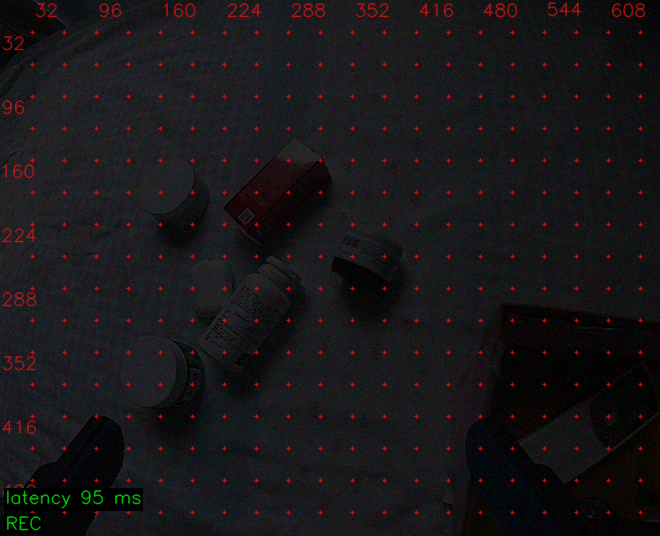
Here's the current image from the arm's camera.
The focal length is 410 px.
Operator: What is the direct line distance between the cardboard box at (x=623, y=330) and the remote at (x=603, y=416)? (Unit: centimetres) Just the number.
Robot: 9.5
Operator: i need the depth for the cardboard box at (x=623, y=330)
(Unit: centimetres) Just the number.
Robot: 23.5
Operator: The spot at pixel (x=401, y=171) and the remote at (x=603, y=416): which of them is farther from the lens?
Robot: spot at pixel (x=401, y=171)
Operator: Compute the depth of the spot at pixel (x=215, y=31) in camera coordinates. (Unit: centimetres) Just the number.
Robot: 52.9
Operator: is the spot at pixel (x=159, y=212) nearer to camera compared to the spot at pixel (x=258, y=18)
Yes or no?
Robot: yes
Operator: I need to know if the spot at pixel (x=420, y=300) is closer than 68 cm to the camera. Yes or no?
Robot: yes
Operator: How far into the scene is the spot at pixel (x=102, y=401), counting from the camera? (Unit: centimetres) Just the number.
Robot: 39.7
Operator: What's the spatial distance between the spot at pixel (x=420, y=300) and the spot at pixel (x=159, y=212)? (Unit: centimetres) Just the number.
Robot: 28.3
